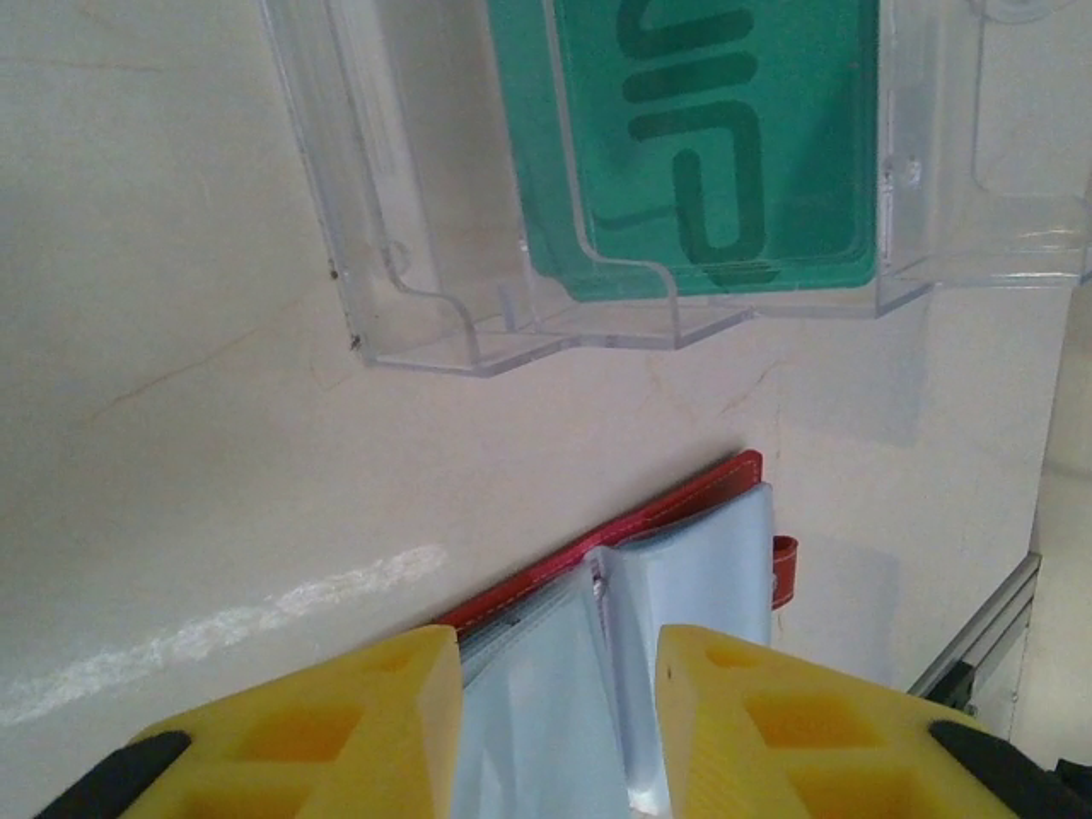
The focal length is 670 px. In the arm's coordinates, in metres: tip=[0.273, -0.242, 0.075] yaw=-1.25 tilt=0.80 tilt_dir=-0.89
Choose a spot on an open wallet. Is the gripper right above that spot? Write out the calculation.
Open wallet: at (702, 565)
Spot straight below the gripper: (356, 543)
Offset right in the image ≈ 0.096 m
Offset up in the image ≈ -0.030 m
Image right, in the arm's axes = (cos(yaw), sin(yaw)) = (cos(-1.25), sin(-1.25)) = (0.315, -0.949)
Image up, in the arm's axes = (-sin(yaw), cos(yaw)) = (0.949, 0.315)
Move = offset right * image right + offset up * image up = 0.096 * (0.315, -0.949) + (-0.030) * (0.949, 0.315) = (0.002, -0.101) m
Target = tip + move = (0.273, -0.242) + (0.002, -0.101) = (0.275, -0.343) m
Distance to move = sqrt(0.002^2 + (-0.101)^2) = 0.101 m
Lined up (within 0.02 m)? 0.101 >= 0.02, so no
